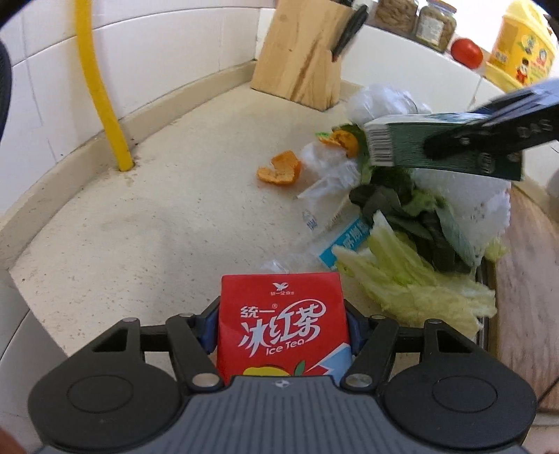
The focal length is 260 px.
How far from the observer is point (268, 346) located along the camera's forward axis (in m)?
0.109

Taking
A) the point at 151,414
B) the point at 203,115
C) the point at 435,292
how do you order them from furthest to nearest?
the point at 203,115 → the point at 435,292 → the point at 151,414

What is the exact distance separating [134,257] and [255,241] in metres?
0.105

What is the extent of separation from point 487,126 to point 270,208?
0.193 m

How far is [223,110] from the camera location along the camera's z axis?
366 mm

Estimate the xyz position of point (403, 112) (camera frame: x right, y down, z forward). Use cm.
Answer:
(14.0, -15.0, 25.1)

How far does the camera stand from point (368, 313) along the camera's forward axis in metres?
0.188

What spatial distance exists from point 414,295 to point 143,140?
0.353 metres

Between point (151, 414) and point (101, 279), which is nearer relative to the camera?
point (151, 414)

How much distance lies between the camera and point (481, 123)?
10.4 centimetres

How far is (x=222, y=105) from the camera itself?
14.85 inches

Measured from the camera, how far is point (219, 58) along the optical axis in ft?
1.214

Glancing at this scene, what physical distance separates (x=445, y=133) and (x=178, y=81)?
36.3 cm

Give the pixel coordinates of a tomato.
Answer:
(466, 52)

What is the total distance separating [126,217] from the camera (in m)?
0.215

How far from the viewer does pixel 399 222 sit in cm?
17.7

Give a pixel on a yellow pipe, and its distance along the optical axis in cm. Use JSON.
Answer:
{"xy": [99, 87], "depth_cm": 18.5}

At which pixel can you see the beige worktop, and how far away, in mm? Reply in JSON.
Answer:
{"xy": [139, 227], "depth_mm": 211}

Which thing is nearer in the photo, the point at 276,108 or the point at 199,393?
the point at 199,393

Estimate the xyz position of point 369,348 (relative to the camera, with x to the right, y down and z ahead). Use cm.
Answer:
(2.8, 3.4, 7.6)

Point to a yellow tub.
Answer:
(520, 52)
